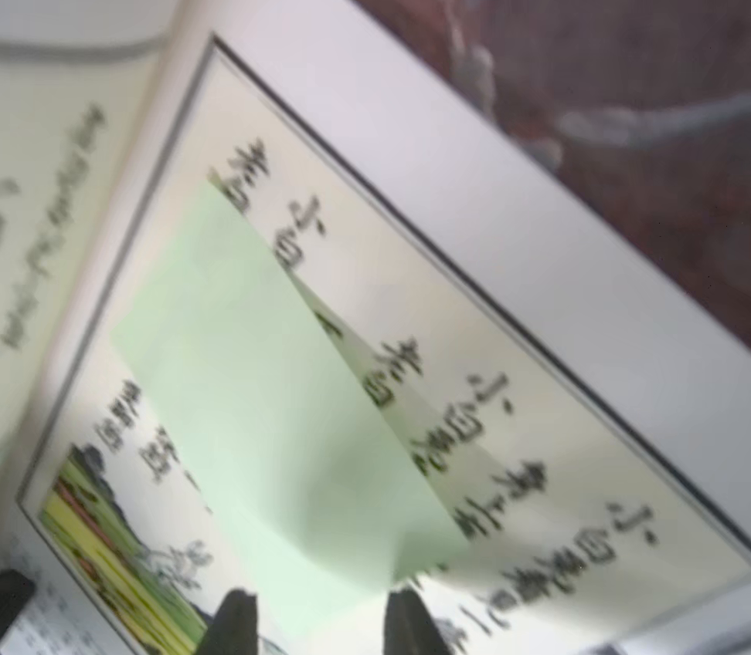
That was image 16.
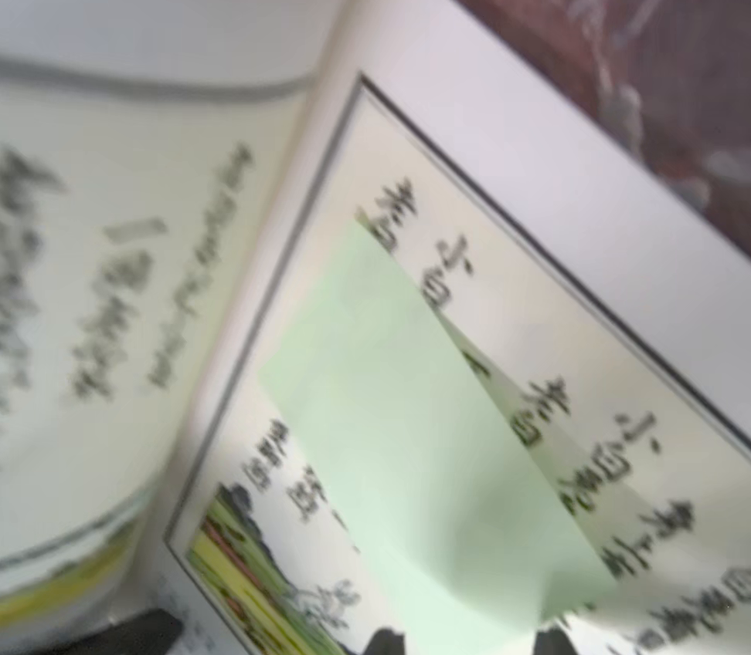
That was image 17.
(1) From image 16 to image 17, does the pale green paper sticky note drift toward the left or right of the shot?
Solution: right
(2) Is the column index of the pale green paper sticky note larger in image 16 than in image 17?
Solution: no
